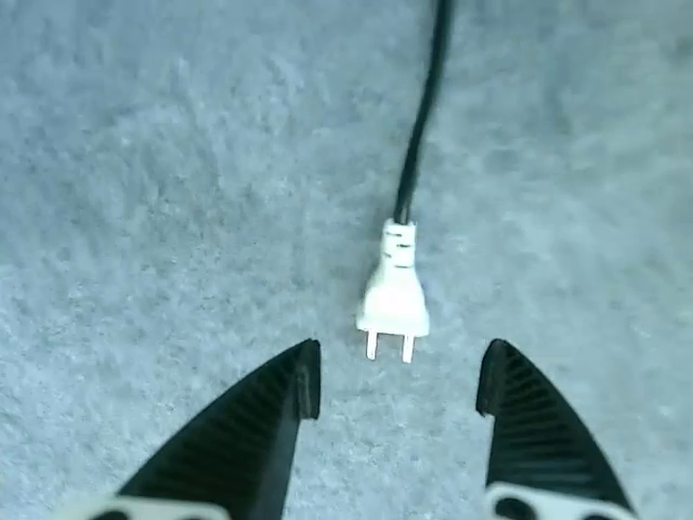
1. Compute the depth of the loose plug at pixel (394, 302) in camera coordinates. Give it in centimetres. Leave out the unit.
17.0
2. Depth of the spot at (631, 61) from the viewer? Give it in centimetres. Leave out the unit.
14.0
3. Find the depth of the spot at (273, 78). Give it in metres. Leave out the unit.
0.145
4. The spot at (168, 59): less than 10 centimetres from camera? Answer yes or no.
no
